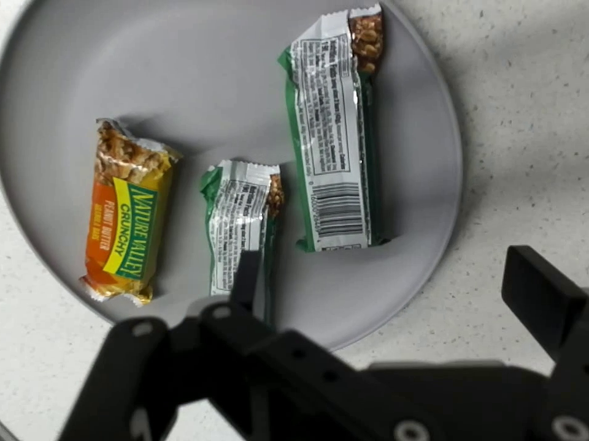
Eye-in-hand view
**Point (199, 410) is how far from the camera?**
37.6 centimetres

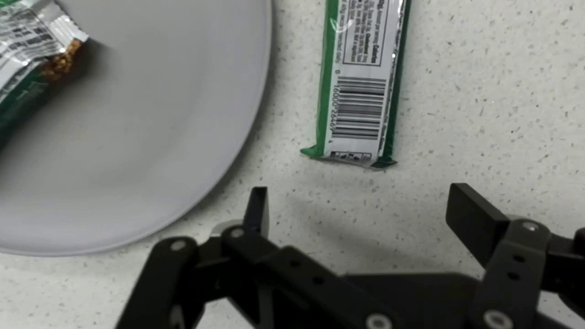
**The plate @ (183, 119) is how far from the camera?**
19.2 centimetres

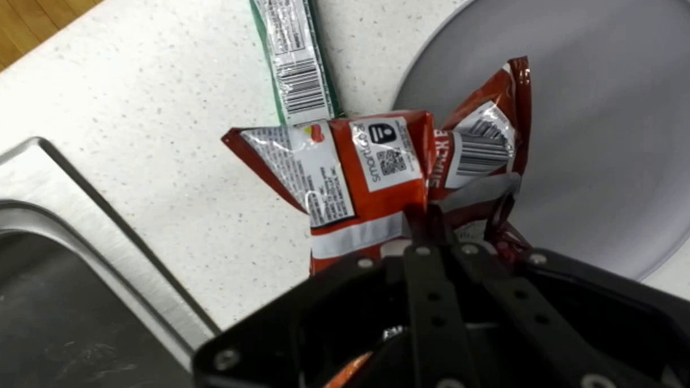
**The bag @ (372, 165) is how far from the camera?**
16.4 centimetres

